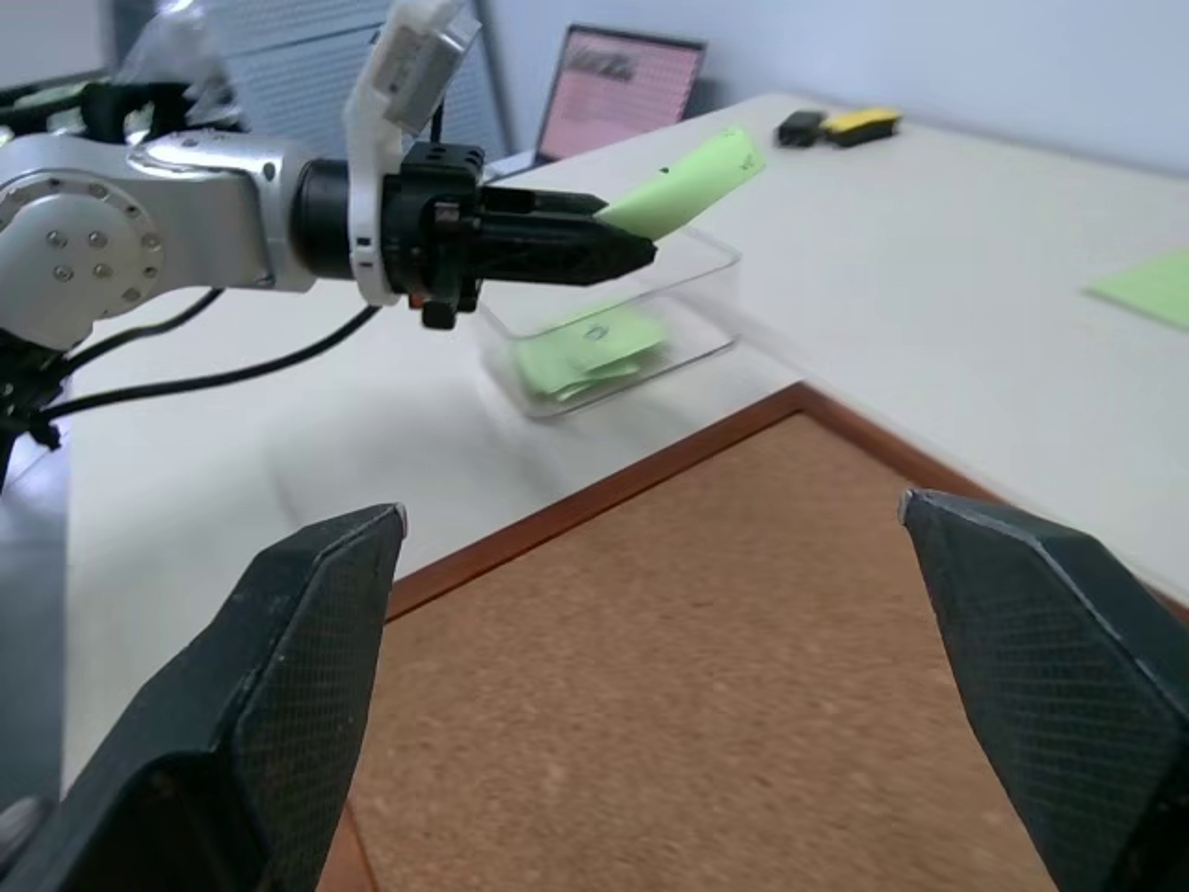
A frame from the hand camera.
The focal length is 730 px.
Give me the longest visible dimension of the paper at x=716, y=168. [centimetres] 5.9cm.
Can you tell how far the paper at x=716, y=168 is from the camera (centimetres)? 28.1cm.
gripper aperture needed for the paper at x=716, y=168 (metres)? 0.021m.
